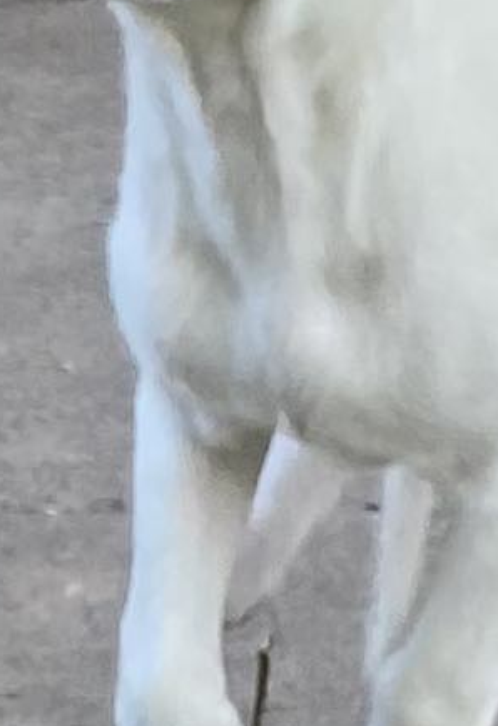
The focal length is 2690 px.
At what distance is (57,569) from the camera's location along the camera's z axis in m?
3.24

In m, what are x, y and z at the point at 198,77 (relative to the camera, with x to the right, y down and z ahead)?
(-0.04, -0.23, 2.20)

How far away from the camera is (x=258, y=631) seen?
309 cm

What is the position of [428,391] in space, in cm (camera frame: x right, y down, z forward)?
(15, 2, 227)

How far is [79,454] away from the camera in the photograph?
137 inches

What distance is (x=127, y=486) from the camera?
3.40 metres

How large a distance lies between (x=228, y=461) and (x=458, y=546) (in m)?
0.23

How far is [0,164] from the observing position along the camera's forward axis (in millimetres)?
4259

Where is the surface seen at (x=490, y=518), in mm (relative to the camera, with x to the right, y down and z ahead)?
(214, 138, 2389)

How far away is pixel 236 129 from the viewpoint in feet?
7.29

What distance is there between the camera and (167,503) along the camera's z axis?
2485mm

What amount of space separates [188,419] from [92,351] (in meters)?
1.27

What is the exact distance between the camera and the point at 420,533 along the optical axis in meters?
2.92

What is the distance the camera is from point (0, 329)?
3780 millimetres
